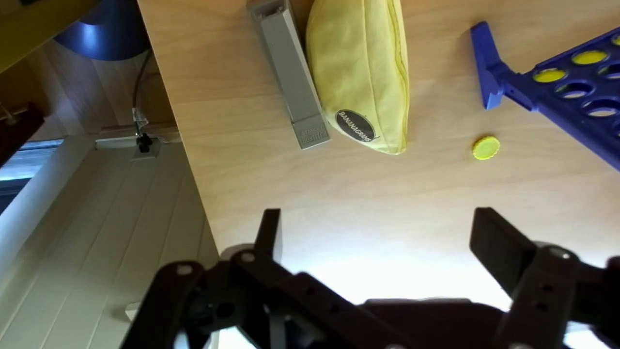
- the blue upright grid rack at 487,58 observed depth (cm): 35
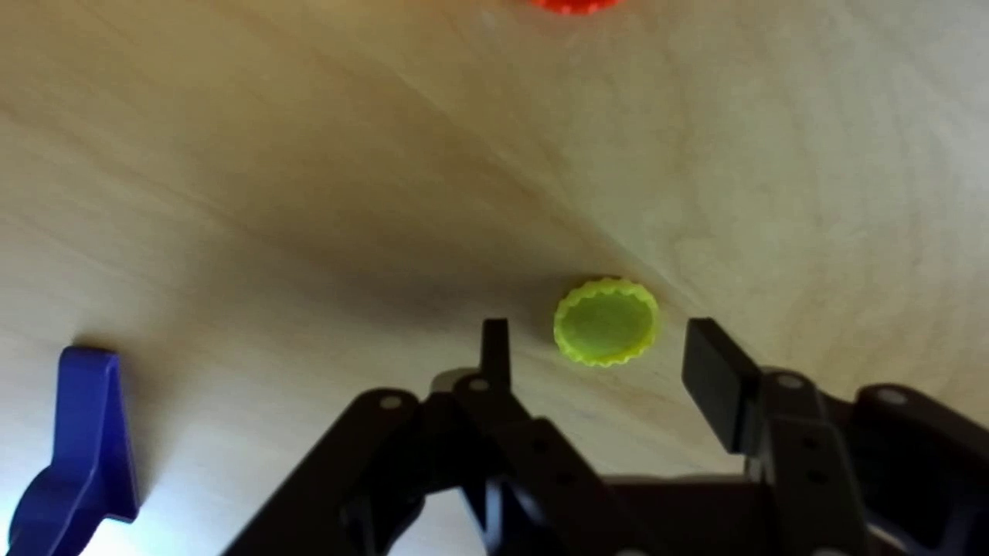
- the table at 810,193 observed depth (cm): 15
